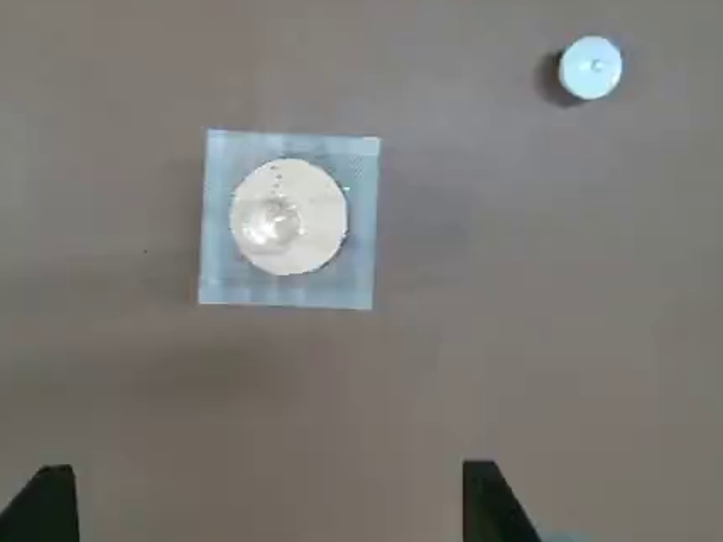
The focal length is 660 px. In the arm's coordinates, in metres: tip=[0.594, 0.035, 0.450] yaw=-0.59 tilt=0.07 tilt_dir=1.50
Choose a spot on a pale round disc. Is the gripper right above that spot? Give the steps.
Pale round disc: at (306, 252)
Spot straight below the gripper: (317, 289)
Error right in the image ≈ -0.008 m
Error up in the image ≈ 0.027 m
Image right, in the arm's axes = (cos(yaw), sin(yaw)) = (cos(-0.59), sin(-0.59)) = (0.831, -0.556)
Image up, in the arm's axes = (-sin(yaw), cos(yaw)) = (0.556, 0.831)
Move = error right · image right + error up · image up = -0.008 · (0.831, -0.556) + 0.027 · (0.556, 0.831) = (0.008, 0.027) m
Target = tip + move = (0.594, 0.035) + (0.008, 0.027) = (0.602, 0.062) m
Length of the move = √(0.008² + 0.027²) = 0.028 m
Lined up (within 0.02 m)? 0.028 ≥ 0.02, so no
